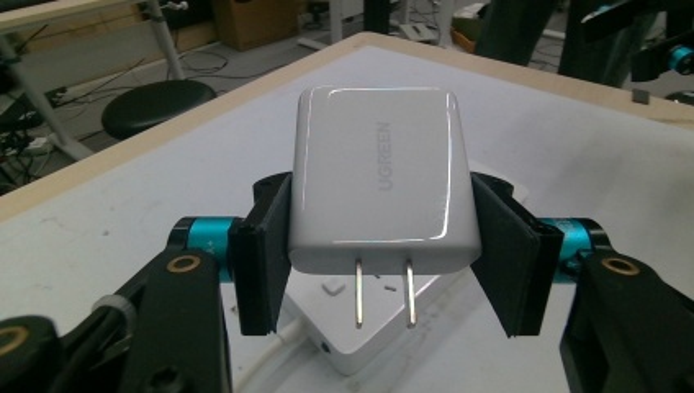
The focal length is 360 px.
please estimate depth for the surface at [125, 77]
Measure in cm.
213.0

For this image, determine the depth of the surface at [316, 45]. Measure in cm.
248.7

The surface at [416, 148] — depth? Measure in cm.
8.7

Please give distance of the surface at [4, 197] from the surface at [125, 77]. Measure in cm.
214.4

